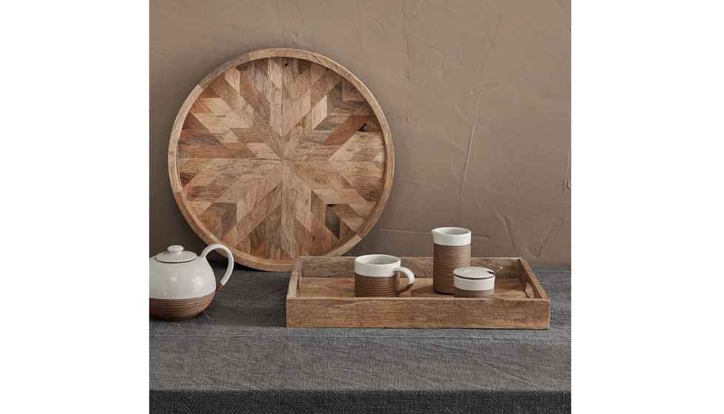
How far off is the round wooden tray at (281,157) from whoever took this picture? ~2.14 meters
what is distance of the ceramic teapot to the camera ~1.79 meters
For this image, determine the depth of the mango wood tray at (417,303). ~1.78 meters
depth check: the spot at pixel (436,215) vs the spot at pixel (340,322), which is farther the spot at pixel (436,215)
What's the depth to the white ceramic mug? ~1.82 meters
